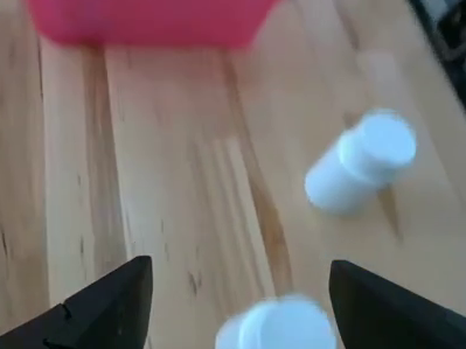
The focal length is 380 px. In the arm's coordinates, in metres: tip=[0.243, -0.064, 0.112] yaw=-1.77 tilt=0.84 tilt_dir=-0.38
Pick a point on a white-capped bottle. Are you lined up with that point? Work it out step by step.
White-capped bottle: pixel (369, 155)
Going straight down, the gripper lands at: (187, 342)
Offset right in the picture ≈ 0.091 m
Offset up in the picture ≈ 0.094 m
Picture right, in the arm's axes = (cos(yaw), sin(yaw)) = (cos(-1.77), sin(-1.77)) = (-0.198, -0.980)
Picture up, in the arm's axes = (-sin(yaw), cos(yaw)) = (0.980, -0.198)
Move = offset right * picture right + offset up * picture up = 0.091 * (-0.198, -0.980) + 0.094 * (0.980, -0.198) = (0.074, -0.108) m
Goal = tip + move = (0.243, -0.064) + (0.074, -0.108) = (0.317, -0.172) m
Length of the move = sqrt(0.074^2 + (-0.108)^2) = 0.131 m
Lined up (within 0.02 m)? 0.131 >= 0.02, so no
